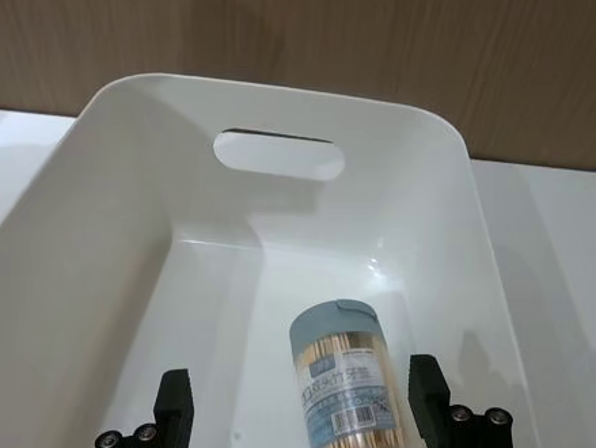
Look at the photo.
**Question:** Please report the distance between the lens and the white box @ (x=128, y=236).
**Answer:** Maybe 12.8 in.

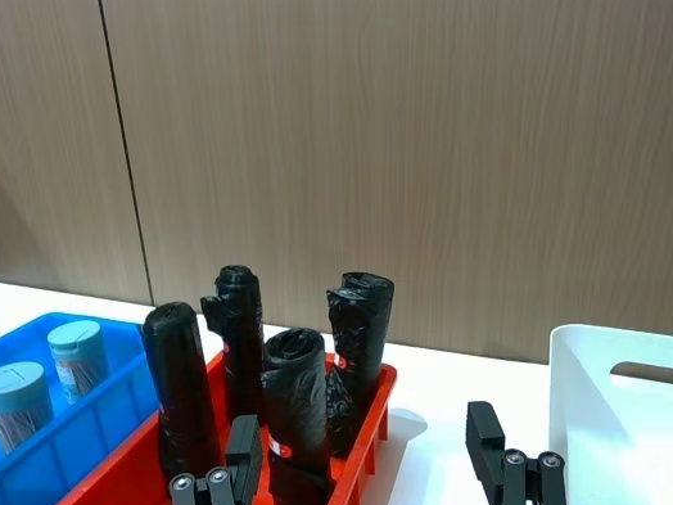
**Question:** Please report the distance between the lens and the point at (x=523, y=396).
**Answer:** Maybe 21.3 in.

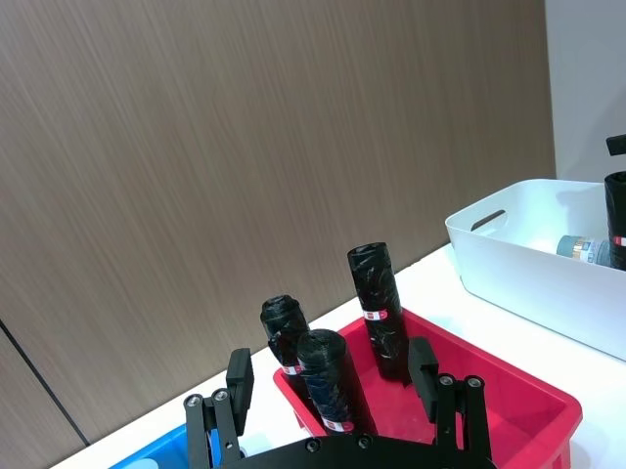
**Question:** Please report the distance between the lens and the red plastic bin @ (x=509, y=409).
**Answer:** Maybe 14.0 in.

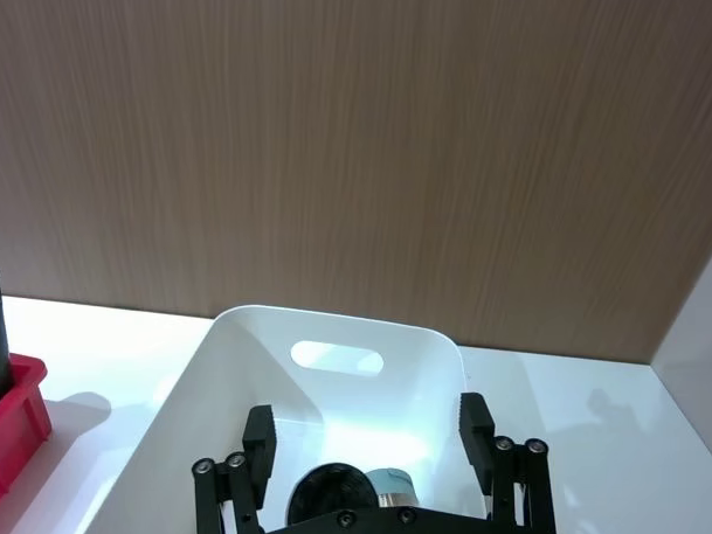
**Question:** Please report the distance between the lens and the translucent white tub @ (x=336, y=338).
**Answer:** Maybe 15.1 in.

